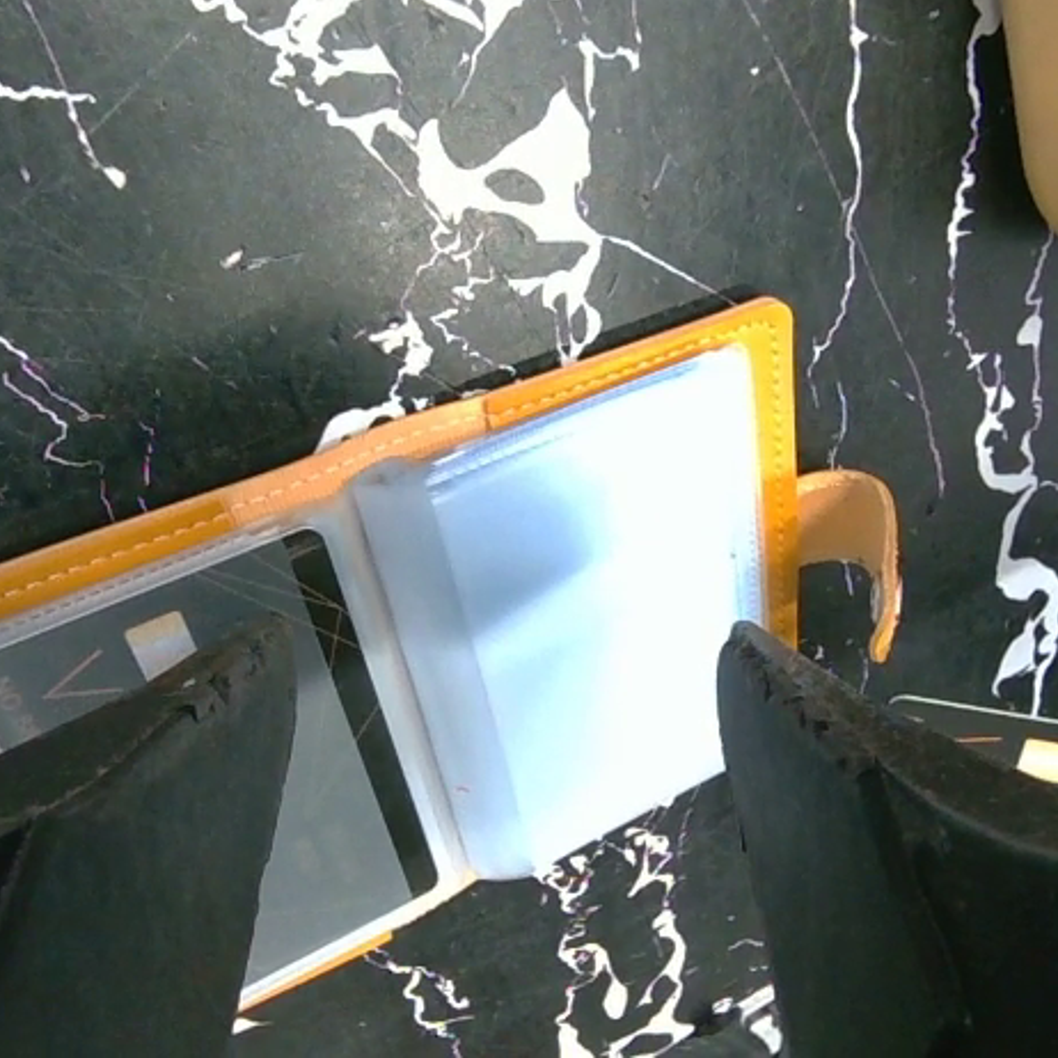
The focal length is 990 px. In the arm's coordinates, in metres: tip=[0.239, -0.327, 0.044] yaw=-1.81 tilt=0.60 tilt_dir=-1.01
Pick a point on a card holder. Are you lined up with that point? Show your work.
Card holder: at (580, 518)
Where the gripper would land if lowered straight down: (460, 586)
Error right in the picture ≈ 0.022 m
Error up in the picture ≈ 0.007 m
Picture right, in the arm's axes = (cos(yaw), sin(yaw)) = (cos(-1.81), sin(-1.81)) = (-0.237, -0.972)
Picture up, in the arm's axes = (-sin(yaw), cos(yaw)) = (0.972, -0.237)
Move = error right × picture right + error up × picture up = 0.022 × (-0.237, -0.972) + 0.007 × (0.972, -0.237) = (0.002, -0.023) m
Goal = tip + move = (0.239, -0.327) + (0.002, -0.023) = (0.241, -0.350) m
Distance to move = √(0.002² + (-0.023)²) = 0.023 m
Lined up (within 0.02 m)? 0.023 ≥ 0.02, so no
